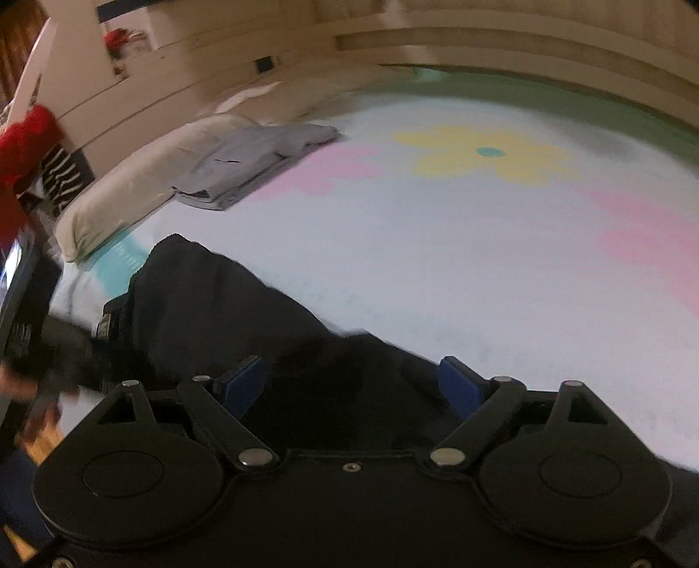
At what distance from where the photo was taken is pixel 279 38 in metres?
0.979

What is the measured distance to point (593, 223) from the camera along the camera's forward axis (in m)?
0.340

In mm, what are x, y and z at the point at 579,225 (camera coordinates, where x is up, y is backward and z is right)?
(78, -341, 287)

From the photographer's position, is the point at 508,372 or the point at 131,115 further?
the point at 131,115

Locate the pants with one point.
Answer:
[227, 306]

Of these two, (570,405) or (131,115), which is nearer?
(570,405)

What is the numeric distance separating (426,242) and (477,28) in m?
0.964

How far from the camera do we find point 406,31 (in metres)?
0.920

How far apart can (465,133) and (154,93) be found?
2.877ft

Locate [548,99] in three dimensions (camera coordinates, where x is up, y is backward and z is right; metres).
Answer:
(0.537, -0.704, 0.557)

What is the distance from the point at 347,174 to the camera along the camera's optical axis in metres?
0.521

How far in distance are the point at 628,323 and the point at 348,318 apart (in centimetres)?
27.9

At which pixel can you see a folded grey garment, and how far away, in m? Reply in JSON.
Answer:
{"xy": [258, 161], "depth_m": 0.547}

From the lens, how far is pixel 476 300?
0.294m

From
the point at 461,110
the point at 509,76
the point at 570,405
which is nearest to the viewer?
the point at 570,405

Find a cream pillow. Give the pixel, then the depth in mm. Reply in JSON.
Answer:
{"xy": [130, 192], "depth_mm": 529}

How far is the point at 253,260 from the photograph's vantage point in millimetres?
398

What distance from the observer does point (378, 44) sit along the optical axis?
1.010 meters

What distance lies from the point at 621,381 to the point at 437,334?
0.176 m

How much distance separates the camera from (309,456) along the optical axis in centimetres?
5.8
